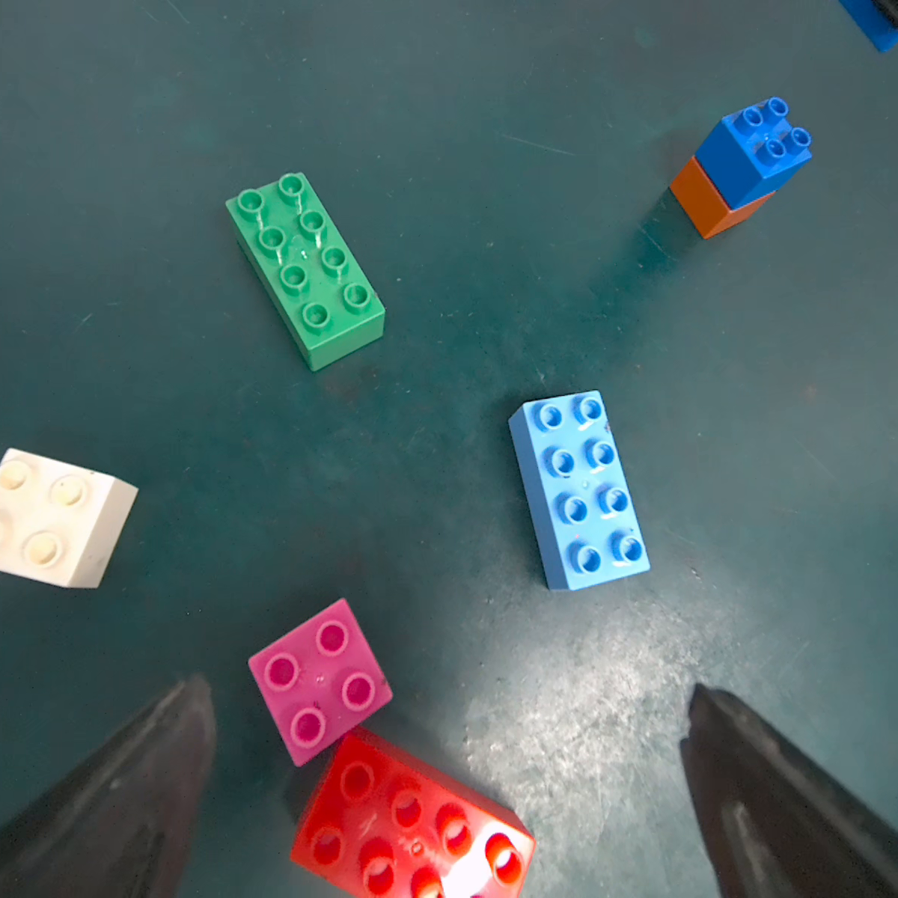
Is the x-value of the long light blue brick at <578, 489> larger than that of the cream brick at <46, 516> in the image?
yes

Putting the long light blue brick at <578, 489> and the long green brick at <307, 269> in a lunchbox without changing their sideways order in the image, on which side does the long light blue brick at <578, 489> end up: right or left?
right

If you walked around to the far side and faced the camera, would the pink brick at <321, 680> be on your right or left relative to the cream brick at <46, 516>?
left

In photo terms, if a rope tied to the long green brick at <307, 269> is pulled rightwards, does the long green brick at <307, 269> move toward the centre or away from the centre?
toward the centre

